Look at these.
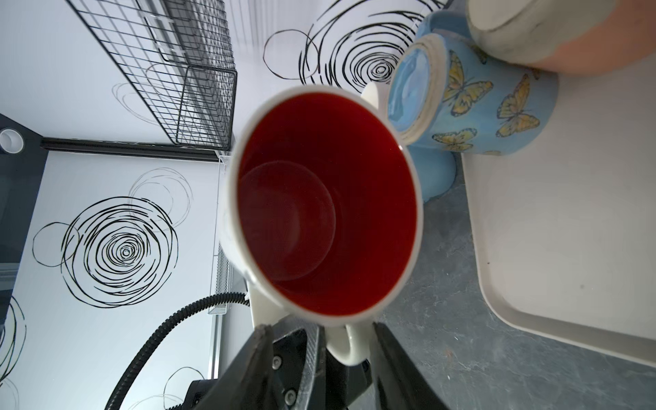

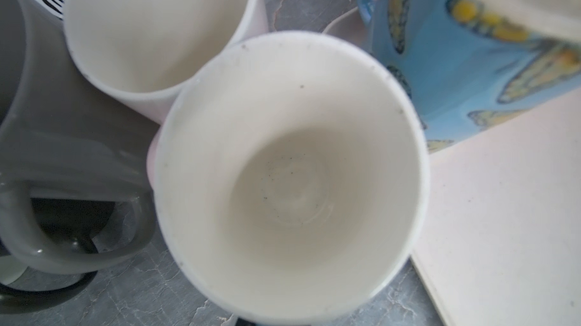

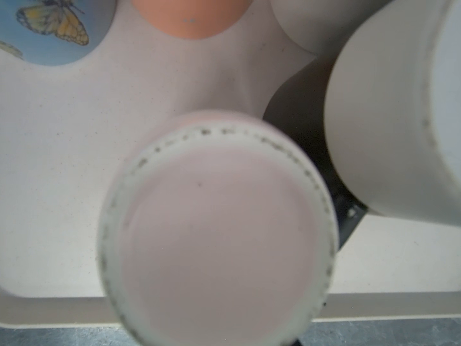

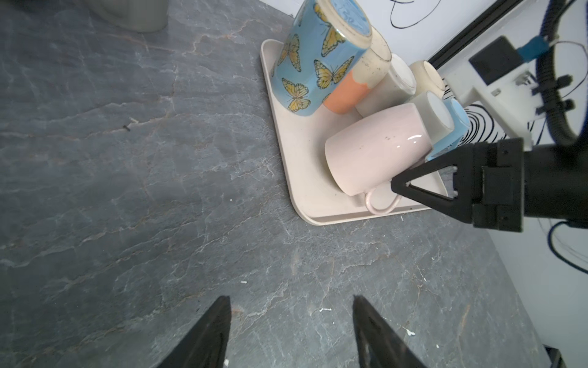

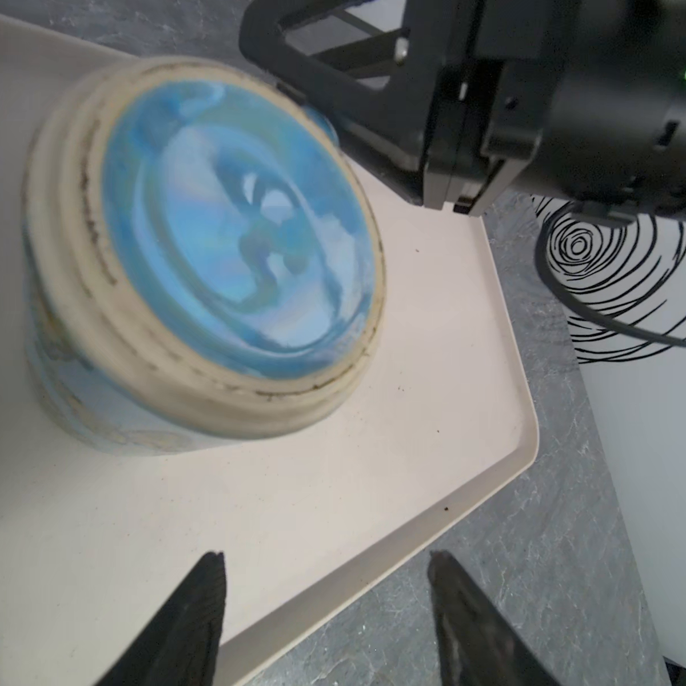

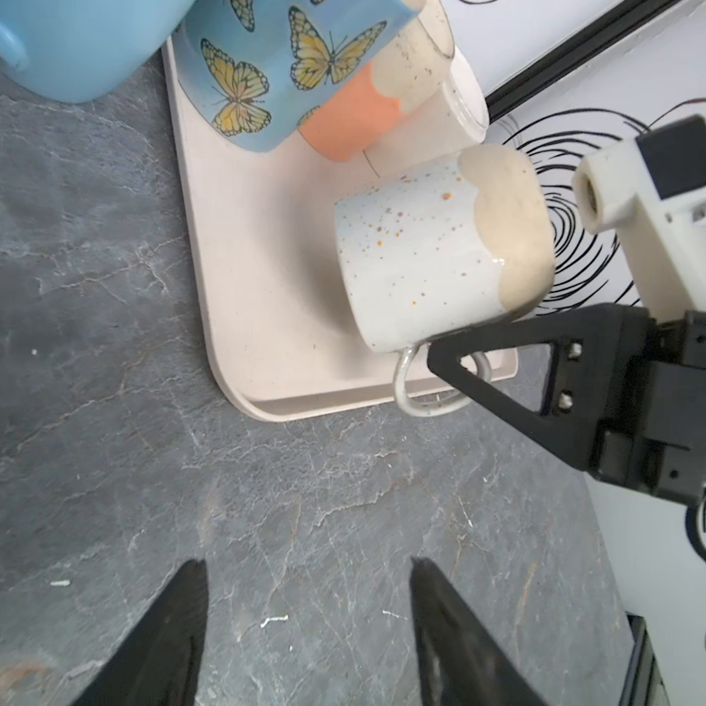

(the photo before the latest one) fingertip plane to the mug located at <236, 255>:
0.019m
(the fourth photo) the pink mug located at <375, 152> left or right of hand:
right
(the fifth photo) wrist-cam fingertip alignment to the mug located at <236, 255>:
left 0.018m, then up 0.068m
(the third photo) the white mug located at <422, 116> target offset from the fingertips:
right 0.045m, then up 0.080m, then back 0.013m
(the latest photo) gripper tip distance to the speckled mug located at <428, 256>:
0.139m
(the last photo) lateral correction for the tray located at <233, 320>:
left
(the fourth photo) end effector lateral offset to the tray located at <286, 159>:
left 0.003m
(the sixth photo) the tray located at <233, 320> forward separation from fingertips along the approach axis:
0.128m
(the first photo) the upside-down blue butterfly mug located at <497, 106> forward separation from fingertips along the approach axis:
0.129m
